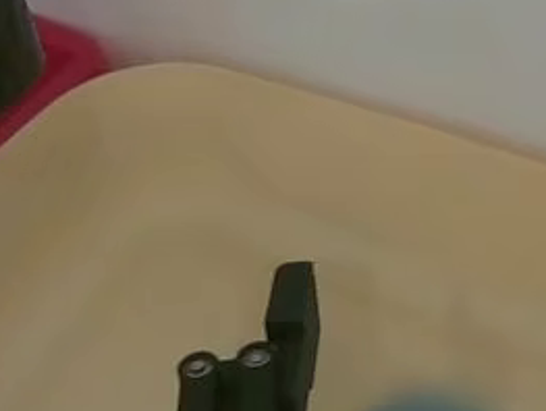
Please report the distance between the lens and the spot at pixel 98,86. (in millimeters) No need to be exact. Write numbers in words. three hundred thirty-four millimetres
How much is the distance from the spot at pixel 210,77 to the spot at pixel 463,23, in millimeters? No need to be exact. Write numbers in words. one hundred nine millimetres
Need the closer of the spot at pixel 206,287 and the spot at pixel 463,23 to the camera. the spot at pixel 463,23
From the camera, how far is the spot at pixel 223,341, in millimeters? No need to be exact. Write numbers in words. three hundred forty-eight millimetres
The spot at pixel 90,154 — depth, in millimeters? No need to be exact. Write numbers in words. three hundred forty-eight millimetres
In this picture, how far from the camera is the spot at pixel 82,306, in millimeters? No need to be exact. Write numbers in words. three hundred sixty-two millimetres
